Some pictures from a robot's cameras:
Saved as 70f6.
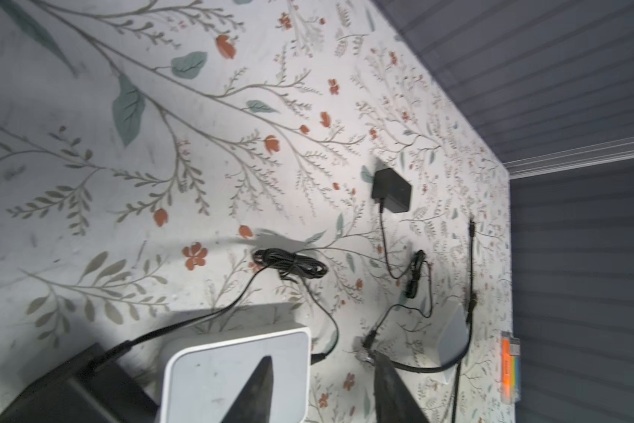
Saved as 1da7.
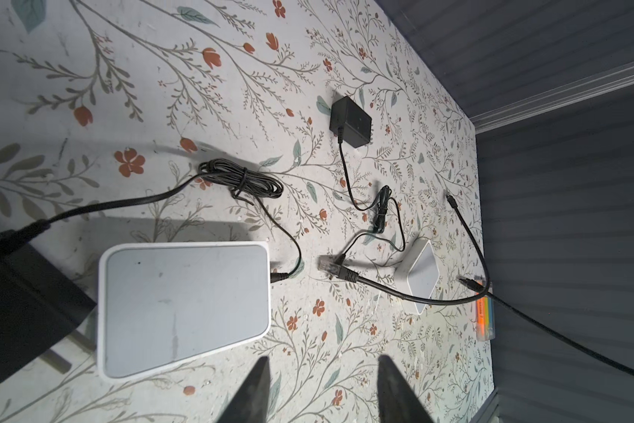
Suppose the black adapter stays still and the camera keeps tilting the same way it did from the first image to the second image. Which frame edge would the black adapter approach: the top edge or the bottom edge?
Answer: the top edge
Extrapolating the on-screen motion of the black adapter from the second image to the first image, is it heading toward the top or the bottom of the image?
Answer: the bottom
